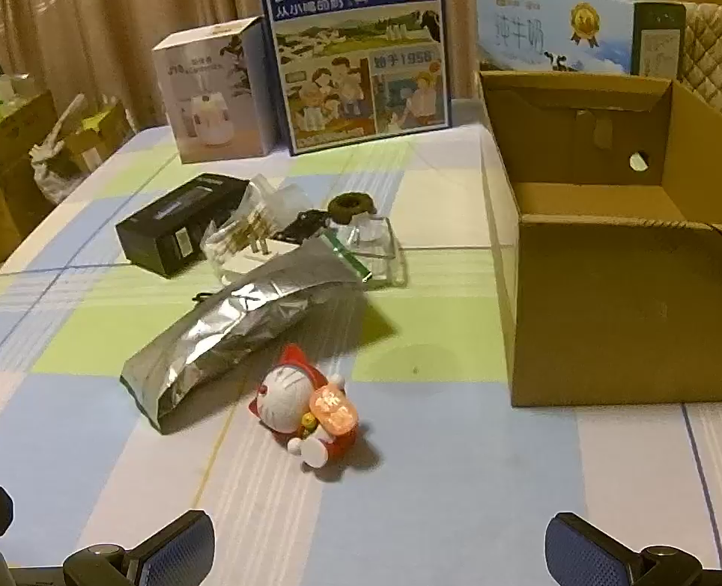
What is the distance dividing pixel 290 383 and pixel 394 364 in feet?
0.31

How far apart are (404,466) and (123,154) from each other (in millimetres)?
775

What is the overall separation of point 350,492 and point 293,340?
0.478 ft

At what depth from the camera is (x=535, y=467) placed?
11.62 inches

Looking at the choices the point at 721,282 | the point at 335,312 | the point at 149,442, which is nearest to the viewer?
the point at 721,282

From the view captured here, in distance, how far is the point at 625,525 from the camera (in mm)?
254

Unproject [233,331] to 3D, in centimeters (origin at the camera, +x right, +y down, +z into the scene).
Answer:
(-8.3, 2.4, 35.9)

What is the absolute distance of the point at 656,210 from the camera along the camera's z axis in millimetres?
526

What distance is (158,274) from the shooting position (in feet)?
1.76

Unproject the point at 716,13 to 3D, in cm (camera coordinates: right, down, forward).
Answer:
(52.6, -45.5, 65.7)

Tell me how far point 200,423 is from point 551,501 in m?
0.23

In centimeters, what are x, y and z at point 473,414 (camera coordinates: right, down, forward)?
(6.9, 7.3, 33.5)

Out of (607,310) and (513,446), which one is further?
(513,446)

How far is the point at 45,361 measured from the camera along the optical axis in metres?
0.44

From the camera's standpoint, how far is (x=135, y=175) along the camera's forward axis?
0.77 meters

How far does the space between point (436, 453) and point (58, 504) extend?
24.7 centimetres

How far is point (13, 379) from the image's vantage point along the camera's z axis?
1.403ft

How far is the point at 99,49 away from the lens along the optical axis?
1.65 m

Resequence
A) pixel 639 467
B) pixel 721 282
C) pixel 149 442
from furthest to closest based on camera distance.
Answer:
pixel 149 442
pixel 639 467
pixel 721 282

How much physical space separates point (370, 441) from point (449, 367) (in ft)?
0.26

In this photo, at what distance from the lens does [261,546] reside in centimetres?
27.5

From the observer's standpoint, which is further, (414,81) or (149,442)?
(414,81)

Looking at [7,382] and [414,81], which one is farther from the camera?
[414,81]
